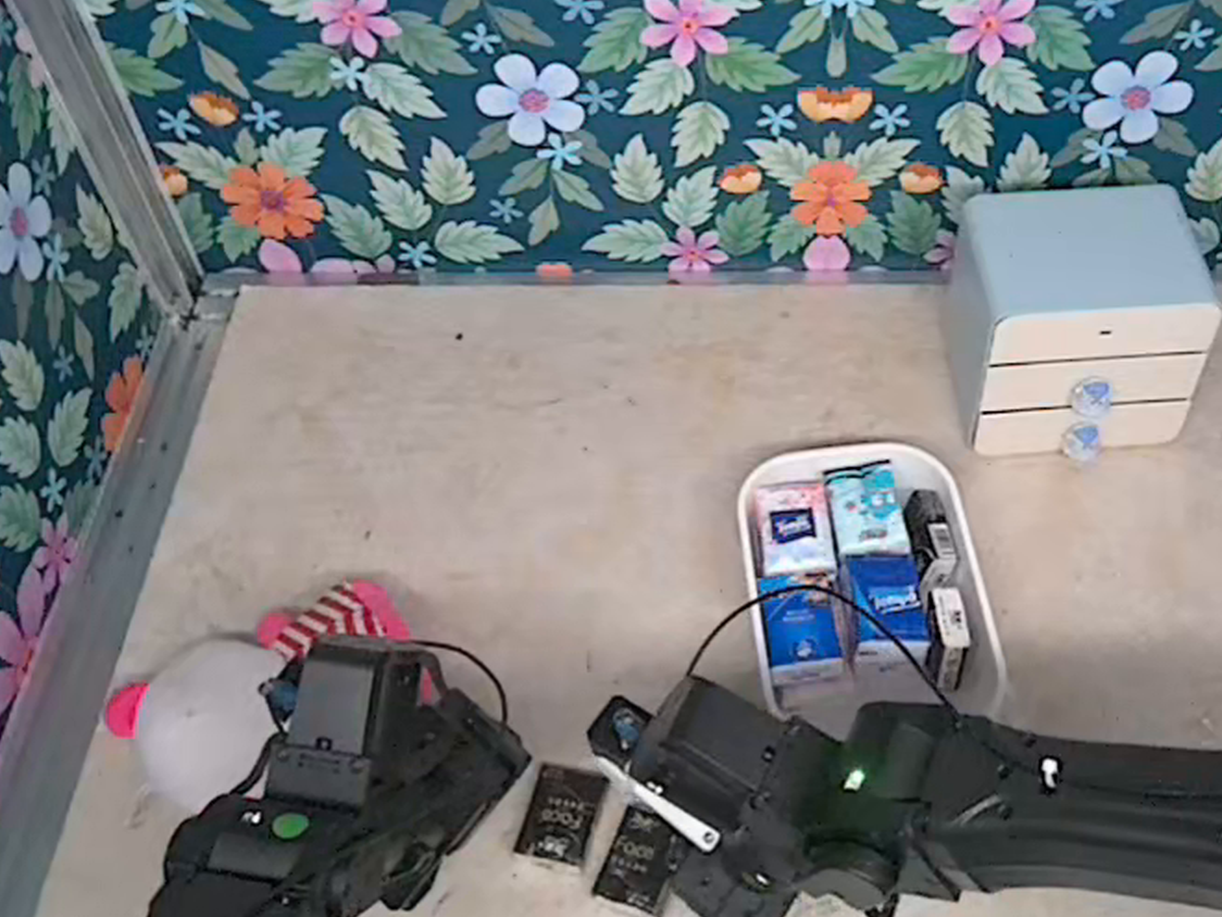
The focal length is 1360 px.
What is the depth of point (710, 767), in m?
0.644
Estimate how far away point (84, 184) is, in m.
1.127
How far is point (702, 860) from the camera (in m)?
0.741
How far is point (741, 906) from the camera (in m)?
0.741
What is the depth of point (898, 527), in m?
0.989
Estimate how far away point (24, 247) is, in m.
1.045
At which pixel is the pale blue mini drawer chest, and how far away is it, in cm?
(1082, 326), 99.4 cm
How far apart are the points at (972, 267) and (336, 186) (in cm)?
56.3
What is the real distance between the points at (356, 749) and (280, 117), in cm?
65.4
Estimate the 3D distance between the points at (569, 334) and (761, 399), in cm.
18.4
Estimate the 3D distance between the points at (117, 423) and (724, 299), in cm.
54.5
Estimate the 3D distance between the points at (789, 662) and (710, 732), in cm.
28.4
